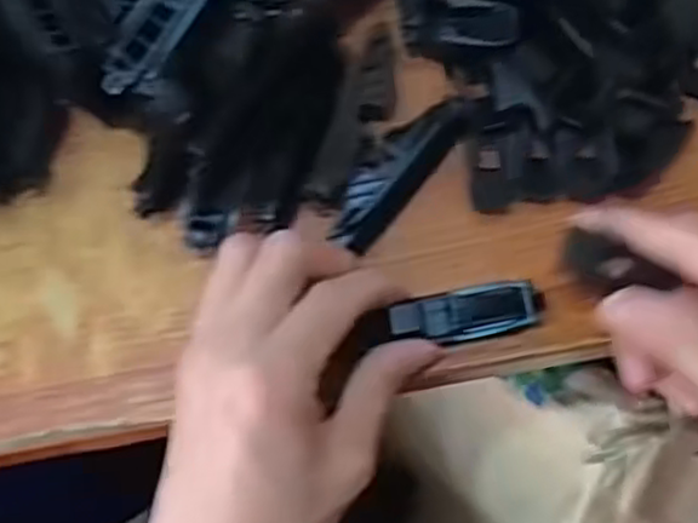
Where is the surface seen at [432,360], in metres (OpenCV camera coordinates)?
(0.030, 0.036, 0.306)

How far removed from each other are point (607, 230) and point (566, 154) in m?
0.054

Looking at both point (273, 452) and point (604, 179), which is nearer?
point (273, 452)

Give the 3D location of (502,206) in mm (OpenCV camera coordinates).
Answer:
(61, -22, 335)

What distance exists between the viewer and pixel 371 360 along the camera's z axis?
11.53 inches

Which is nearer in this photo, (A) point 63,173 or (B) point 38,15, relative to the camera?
(B) point 38,15

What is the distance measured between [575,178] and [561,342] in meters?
0.065

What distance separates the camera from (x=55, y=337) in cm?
32.3

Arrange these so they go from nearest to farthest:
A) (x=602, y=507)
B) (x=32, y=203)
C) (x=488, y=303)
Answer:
(x=488, y=303), (x=32, y=203), (x=602, y=507)

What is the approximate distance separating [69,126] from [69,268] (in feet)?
0.194

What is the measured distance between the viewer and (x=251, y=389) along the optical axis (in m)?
0.254

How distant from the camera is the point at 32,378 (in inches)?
12.51

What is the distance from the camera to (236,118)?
0.316 meters

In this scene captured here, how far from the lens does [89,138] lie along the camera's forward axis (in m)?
0.346

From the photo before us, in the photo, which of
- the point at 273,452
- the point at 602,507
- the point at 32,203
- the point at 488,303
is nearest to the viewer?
the point at 273,452

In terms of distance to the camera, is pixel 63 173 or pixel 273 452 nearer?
pixel 273 452

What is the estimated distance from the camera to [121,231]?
0.335 m

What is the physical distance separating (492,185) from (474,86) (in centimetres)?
4.4

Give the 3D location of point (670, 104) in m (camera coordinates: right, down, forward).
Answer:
(0.126, -0.062, 0.327)

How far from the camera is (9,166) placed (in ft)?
1.086

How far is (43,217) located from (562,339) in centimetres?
20.6

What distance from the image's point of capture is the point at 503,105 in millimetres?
324
